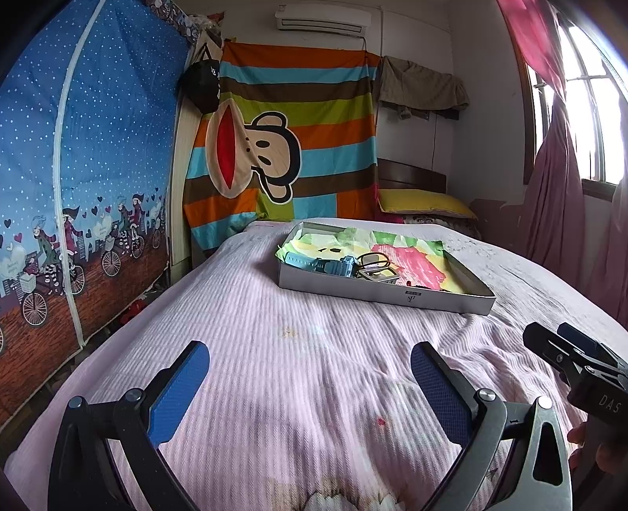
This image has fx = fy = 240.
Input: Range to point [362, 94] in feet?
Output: 5.2 feet
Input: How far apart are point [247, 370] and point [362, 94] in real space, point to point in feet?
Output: 6.5 feet
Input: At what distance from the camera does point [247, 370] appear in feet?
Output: 0.5 feet
